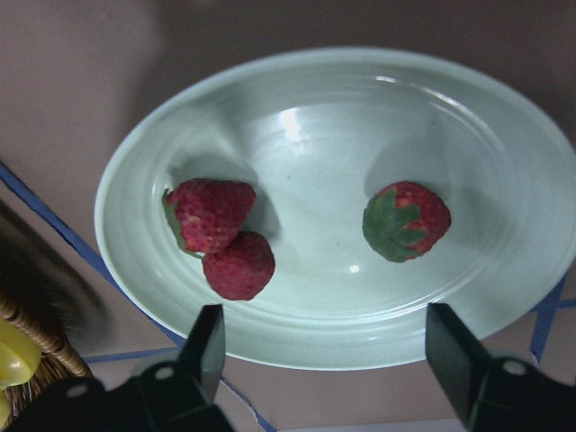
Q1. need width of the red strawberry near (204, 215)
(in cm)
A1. I'd say 3.1 centimetres.

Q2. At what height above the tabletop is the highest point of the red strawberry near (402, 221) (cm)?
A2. Its top is 3.4 centimetres up.

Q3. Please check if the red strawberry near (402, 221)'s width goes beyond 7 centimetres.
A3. No.

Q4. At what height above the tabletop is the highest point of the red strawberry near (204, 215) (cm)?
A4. Its top is 3.4 centimetres up.

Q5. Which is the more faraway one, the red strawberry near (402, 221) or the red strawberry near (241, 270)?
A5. The red strawberry near (241, 270) sits farther back.

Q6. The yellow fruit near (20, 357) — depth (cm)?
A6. Maybe 22.9 centimetres.

